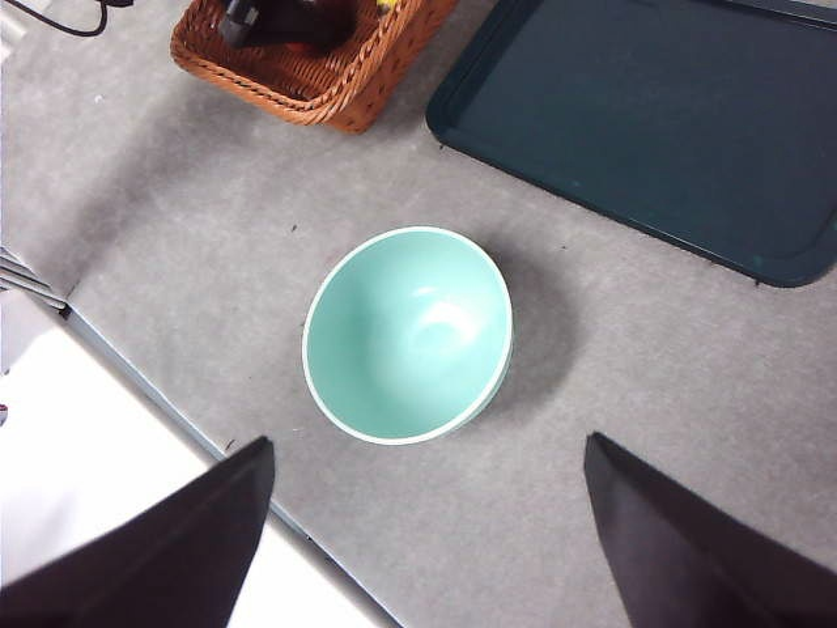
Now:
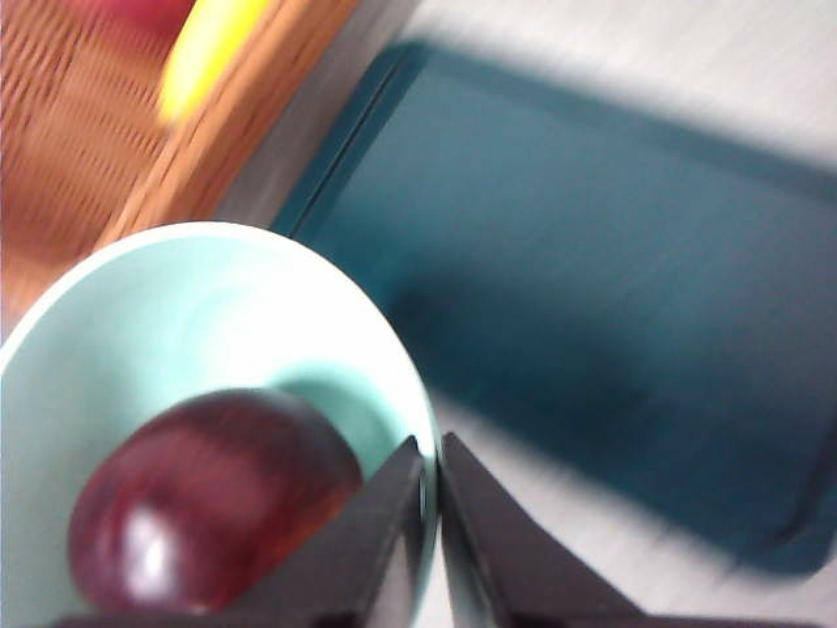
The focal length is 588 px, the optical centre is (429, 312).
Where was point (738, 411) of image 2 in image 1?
[772, 185]
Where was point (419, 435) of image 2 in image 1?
moved
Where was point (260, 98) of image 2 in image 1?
out of view
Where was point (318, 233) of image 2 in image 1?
[478, 83]
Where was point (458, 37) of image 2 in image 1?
out of view
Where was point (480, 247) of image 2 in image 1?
[595, 88]
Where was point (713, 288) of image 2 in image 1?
[765, 108]
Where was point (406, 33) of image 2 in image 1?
out of view
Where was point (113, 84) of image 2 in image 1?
out of view
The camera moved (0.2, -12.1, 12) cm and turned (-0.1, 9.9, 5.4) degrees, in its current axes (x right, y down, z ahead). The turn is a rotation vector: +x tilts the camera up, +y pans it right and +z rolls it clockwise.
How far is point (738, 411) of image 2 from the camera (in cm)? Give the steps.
Match in image 1: (772, 185)
Lens distortion: small
With the camera's turn undone = (772, 185) rotated by (0.1, -9.9, -5.4) degrees = (635, 169)
Disparity in y = 169 - 411 = -242 px
Pixels from centre = 169 - 312 = -143 px
Depth = (focal length * move down - pixels from centre * move ahead) / disparity = (588 * (-12.1) - (-143) * 12) / (-242) = (-7114.8 - (-1716)) / (-242) = -5398.8 / (-242) = 22.3 cm
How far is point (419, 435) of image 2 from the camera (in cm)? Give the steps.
Match in image 1: it moved, so can't triangulate
Estimated depth: about 11.4 cm
